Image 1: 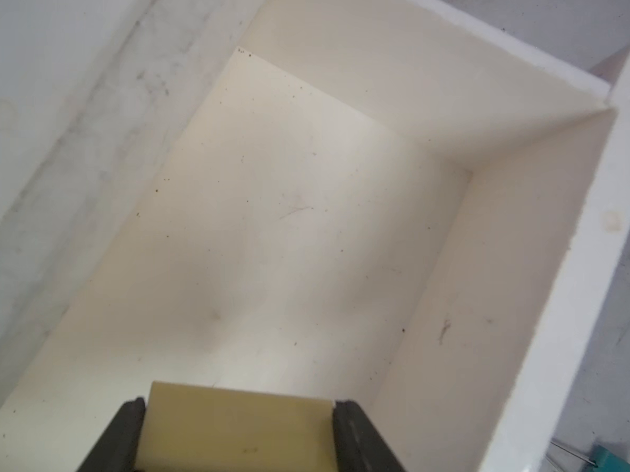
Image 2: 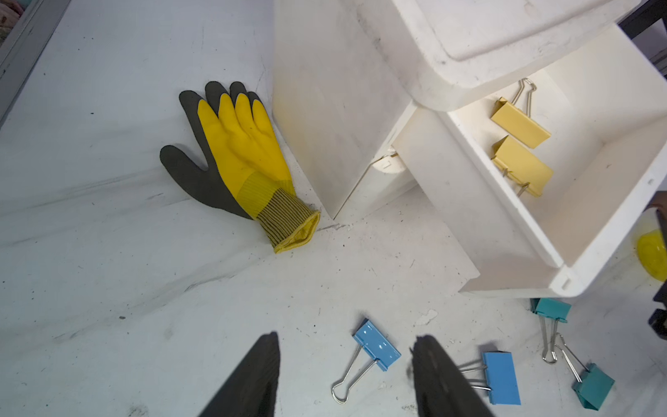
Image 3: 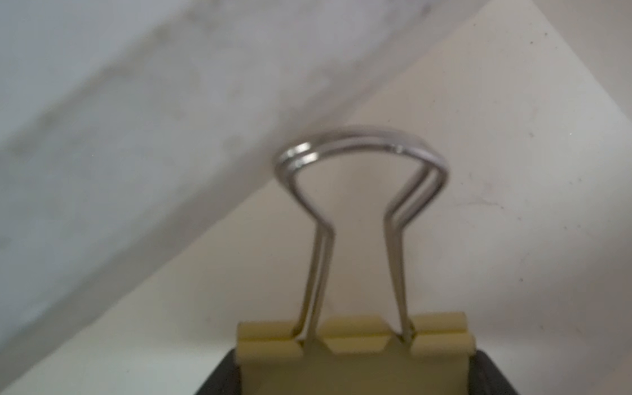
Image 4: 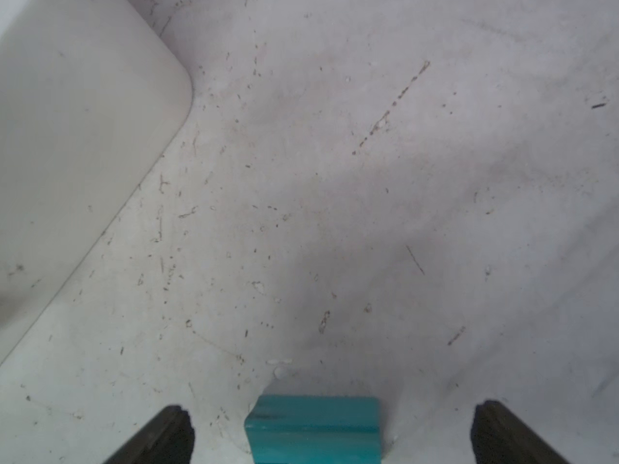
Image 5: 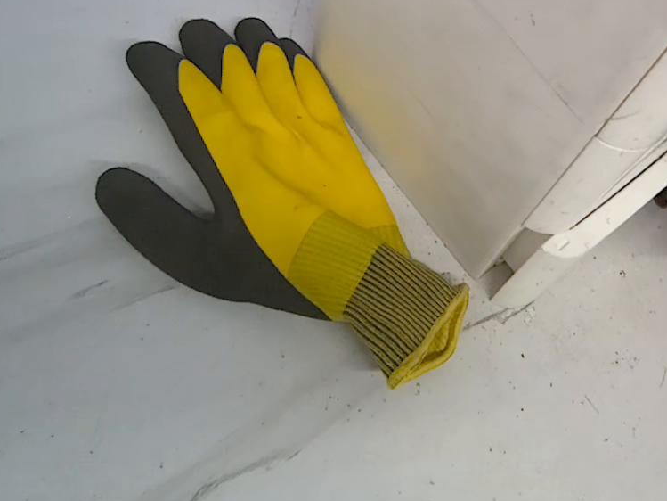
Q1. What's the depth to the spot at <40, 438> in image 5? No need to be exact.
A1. Close to 31 cm.

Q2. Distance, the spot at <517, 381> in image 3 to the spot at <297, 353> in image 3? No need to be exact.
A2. Close to 12 cm.

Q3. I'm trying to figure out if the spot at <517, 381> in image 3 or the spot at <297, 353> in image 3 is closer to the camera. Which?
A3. The spot at <297, 353> in image 3 sits closer.

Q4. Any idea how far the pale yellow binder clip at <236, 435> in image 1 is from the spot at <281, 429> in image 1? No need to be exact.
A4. It comes to 1 cm.

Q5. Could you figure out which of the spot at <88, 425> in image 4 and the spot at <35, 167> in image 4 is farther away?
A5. Farther: the spot at <88, 425> in image 4

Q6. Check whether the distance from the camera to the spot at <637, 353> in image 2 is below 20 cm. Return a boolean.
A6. false

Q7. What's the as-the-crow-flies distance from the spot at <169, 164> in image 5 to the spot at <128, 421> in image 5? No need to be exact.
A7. My estimate is 13 cm.

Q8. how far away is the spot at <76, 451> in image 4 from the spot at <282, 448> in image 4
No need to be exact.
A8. Roughly 10 cm.

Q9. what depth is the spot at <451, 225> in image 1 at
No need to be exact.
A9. I'd estimate 18 cm.

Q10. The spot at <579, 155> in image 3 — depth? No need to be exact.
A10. I'd say 13 cm.

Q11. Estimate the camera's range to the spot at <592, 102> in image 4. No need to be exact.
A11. I'd say 14 cm.

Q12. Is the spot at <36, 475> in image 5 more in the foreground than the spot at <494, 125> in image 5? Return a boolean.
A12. false

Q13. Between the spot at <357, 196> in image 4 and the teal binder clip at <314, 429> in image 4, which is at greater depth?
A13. My answer is the spot at <357, 196> in image 4.

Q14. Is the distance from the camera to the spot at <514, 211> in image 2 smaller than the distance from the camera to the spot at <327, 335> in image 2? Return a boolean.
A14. true

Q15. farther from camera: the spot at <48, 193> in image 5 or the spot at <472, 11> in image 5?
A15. The spot at <48, 193> in image 5, I'd say.

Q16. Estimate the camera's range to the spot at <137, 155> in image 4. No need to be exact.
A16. Approximately 16 cm.

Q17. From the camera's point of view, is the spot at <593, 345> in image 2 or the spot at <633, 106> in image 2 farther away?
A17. The spot at <593, 345> in image 2 is deeper.

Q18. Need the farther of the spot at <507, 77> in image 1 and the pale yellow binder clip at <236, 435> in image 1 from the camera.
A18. The farther one is the spot at <507, 77> in image 1.

